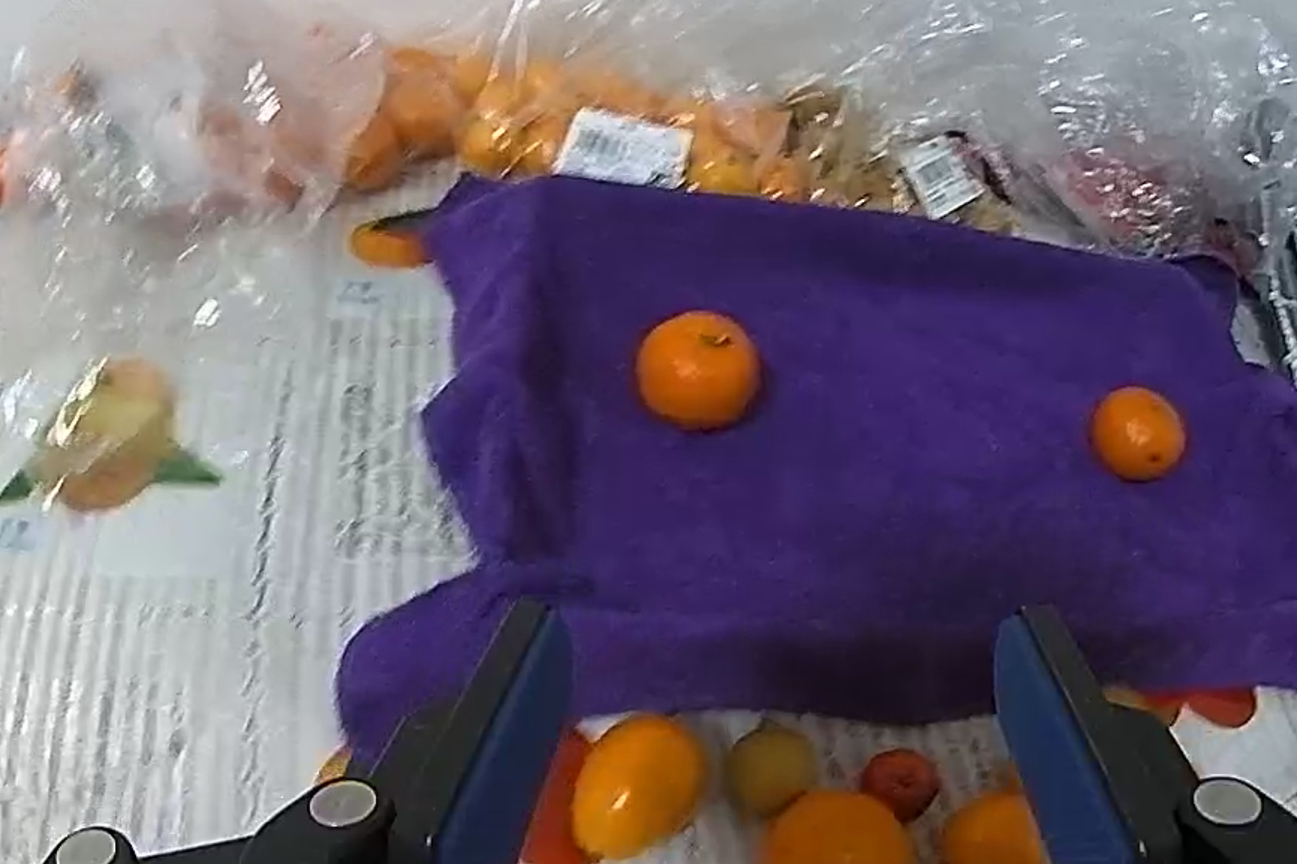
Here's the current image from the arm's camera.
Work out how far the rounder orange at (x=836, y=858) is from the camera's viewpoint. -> 21.4 cm
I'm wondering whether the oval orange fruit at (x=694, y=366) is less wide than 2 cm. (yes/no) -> No
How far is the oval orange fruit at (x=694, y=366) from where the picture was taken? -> 31.4 cm
